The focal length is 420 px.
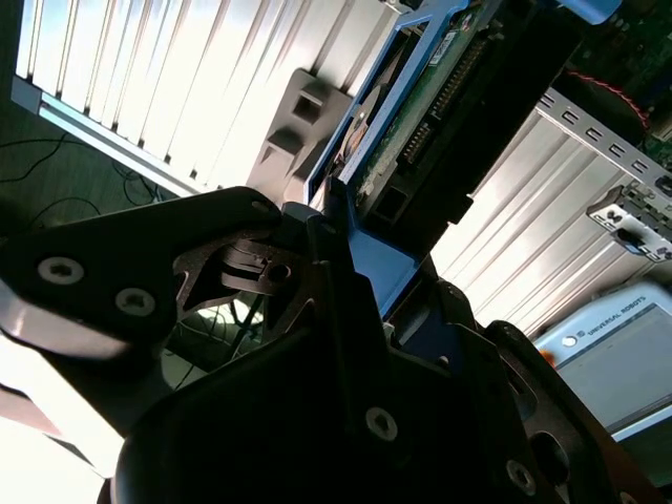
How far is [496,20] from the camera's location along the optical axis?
11.4 cm

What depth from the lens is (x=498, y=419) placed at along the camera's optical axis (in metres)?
0.081

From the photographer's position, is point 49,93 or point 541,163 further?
point 49,93

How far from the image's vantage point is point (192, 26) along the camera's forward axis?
470 mm

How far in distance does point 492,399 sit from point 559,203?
49.2 centimetres

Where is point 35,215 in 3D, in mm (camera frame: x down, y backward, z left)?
(-143, -1715, 1250)

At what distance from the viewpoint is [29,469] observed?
1.492 feet

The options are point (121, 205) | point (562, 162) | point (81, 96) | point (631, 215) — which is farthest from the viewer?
point (121, 205)

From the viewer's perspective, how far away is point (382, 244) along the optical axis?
13.0 cm

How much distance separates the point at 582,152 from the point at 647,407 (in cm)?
42.3

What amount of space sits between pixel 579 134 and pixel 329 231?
0.267 meters

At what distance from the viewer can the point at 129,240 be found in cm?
8.1

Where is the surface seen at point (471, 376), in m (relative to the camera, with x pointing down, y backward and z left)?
(0.027, -0.089, -0.029)

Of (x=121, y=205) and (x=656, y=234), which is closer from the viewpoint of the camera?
(x=656, y=234)

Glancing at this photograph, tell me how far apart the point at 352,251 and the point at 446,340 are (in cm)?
4.2

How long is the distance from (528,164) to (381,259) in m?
0.428

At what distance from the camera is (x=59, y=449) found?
44.6 centimetres

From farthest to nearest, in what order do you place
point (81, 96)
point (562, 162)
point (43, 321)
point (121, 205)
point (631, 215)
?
point (121, 205), point (81, 96), point (562, 162), point (631, 215), point (43, 321)

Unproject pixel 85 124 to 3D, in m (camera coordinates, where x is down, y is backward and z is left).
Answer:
(-0.168, -0.552, 0.334)

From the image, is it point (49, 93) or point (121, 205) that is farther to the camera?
point (121, 205)

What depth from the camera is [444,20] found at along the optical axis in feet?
0.479

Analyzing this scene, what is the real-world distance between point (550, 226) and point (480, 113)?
0.462 metres

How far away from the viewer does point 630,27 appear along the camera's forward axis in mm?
389
